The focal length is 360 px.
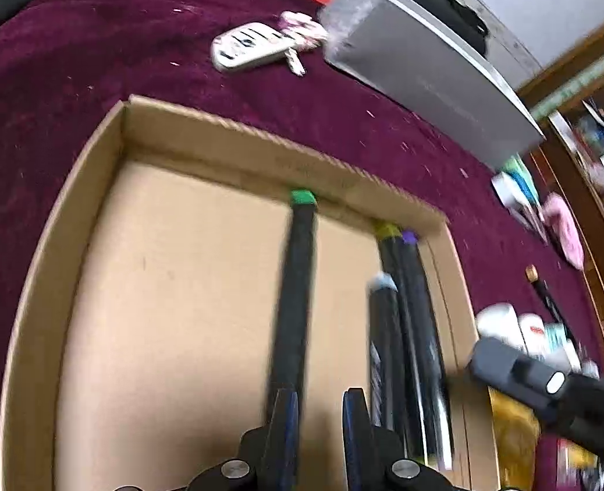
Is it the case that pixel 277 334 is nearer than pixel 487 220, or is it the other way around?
pixel 277 334

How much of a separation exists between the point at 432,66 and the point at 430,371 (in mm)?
308

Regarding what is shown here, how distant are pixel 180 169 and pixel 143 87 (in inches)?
2.99

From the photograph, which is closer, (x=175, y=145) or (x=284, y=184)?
(x=175, y=145)

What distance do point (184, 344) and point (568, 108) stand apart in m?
1.603

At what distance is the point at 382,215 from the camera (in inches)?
8.37

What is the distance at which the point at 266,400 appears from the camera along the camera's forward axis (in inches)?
5.30

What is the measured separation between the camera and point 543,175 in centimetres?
114.1

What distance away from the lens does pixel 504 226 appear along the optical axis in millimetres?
382

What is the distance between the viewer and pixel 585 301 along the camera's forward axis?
0.479 metres

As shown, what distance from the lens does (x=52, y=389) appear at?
89mm

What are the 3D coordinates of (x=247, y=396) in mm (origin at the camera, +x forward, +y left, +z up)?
(131, 22, -59)

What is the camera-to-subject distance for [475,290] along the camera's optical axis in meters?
0.272

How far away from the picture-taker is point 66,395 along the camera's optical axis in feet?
0.317

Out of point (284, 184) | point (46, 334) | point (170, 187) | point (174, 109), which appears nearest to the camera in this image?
point (46, 334)

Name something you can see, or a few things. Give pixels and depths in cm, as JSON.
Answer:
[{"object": "white key fob", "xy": [251, 47], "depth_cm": 25.2}, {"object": "shallow cardboard box", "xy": [41, 289], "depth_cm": 8.5}, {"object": "grey carton", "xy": [430, 80], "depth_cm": 34.1}]

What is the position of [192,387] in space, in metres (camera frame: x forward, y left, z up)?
(0.123, 0.042, -0.052)

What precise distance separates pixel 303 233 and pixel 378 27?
0.246 meters
